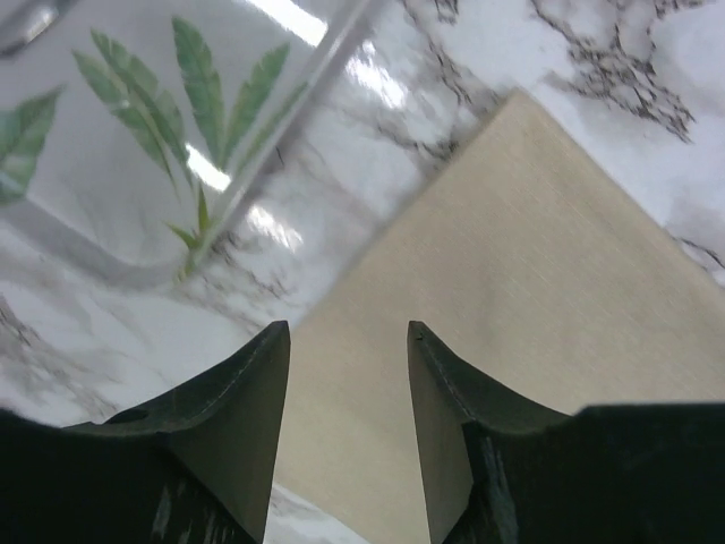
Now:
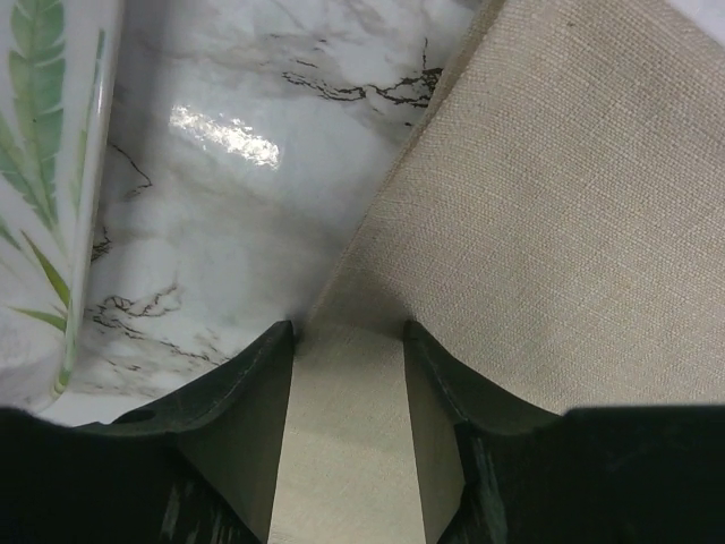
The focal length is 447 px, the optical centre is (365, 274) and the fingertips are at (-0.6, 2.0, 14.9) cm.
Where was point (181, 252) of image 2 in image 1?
[285, 211]
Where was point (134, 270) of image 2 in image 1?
[251, 217]
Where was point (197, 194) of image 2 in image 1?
[308, 179]
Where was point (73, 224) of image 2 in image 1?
[231, 180]
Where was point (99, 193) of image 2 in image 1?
[258, 172]
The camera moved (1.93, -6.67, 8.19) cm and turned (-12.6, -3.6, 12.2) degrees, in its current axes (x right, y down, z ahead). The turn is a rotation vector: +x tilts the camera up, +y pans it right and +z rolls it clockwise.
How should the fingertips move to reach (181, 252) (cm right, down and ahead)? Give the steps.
Match in image 1: (285, 211)
Lens distortion: small
Corrected for the turn = (285, 211) rotated by (12.6, 3.6, -12.2) degrees = (287, 124)
Shift in y = 124 - 252 = -128 px
Pixels from centre = 124 - 274 = -150 px
Depth = (focal length * move down - pixels from centre * move ahead) / shift = (447 * (-6.67) - (-150) * 8.19) / (-128) = (-2981.49 - (-1228.5)) / (-128) = -1752.99 / (-128) = 13.7 cm
Right of the camera = (x - centre x) * depth / focal length = (181 - 365) * 13.7 / 447 = -5.6 cm
Down from the camera = (y - centre y) * depth / focal length = (252 - 274) * 13.7 / 447 = -0.7 cm
From the fingertips = (right, down, depth) - fingertips = (-5.6, -0.7, 13.7) - (-0.6, 2.0, 14.9) = (-5.0, -2.7, -1.2) cm
Between the fingers? no
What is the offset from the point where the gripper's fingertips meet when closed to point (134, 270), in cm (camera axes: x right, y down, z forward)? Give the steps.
Match in image 1: (251, 217)
Lens distortion: small
Corrected for the turn = (251, 217) rotated by (12.6, 3.6, -12.2) degrees = (255, 139)
Shift in y = 139 - 270 = -131 px
Pixels from centre = 139 - 274 = -135 px
Depth = (focal length * move down - pixels from centre * move ahead) / shift = (447 * (-6.67) - (-135) * 8.19) / (-131) = (-2981.49 - (-1105.65)) / (-131) = -1875.84 / (-131) = 14.3 cm
Right of the camera = (x - centre x) * depth / focal length = (134 - 365) * 14.3 / 447 = -7.4 cm
Down from the camera = (y - centre y) * depth / focal length = (270 - 274) * 14.3 / 447 = -0.1 cm
From the fingertips = (right, down, depth) - fingertips = (-7.4, -0.1, 14.3) - (-0.6, 2.0, 14.9) = (-6.8, -2.1, -0.6) cm
Between the fingers? no
